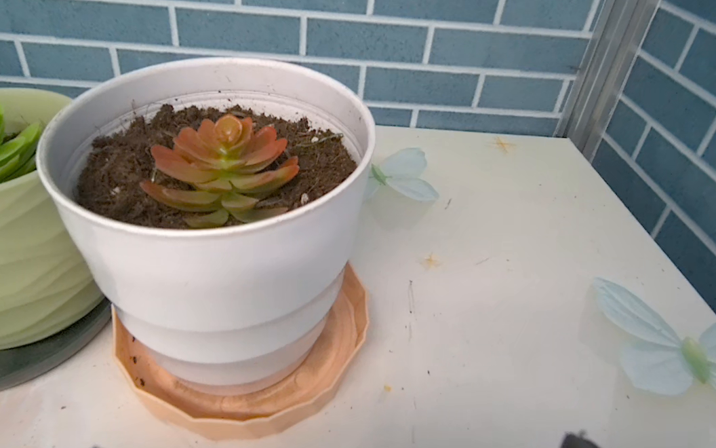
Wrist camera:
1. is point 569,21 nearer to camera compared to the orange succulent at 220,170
No
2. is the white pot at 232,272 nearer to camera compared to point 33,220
Yes
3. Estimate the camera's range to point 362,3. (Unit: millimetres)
428 mm
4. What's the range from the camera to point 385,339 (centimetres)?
27 cm
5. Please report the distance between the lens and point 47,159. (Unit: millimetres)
156 mm
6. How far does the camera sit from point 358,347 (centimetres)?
24 cm
